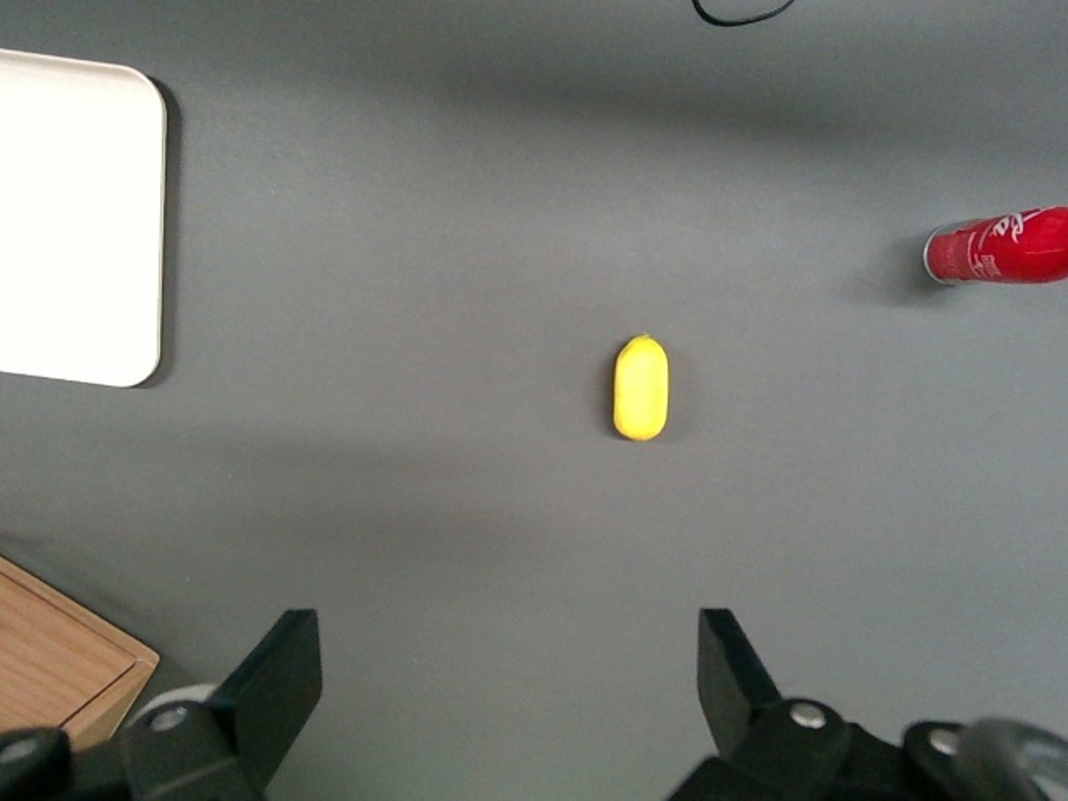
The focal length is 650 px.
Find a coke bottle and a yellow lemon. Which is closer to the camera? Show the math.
Coke bottle: pixel (1002, 246), depth ≈ 44.9 cm
Yellow lemon: pixel (641, 389), depth ≈ 51.8 cm
Depths: 44.9 < 51.8
Closer: coke bottle
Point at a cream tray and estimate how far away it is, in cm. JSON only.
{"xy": [75, 219], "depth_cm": 54.4}
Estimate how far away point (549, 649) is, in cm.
60.7
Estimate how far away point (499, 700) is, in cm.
61.7
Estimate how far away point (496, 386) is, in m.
0.565
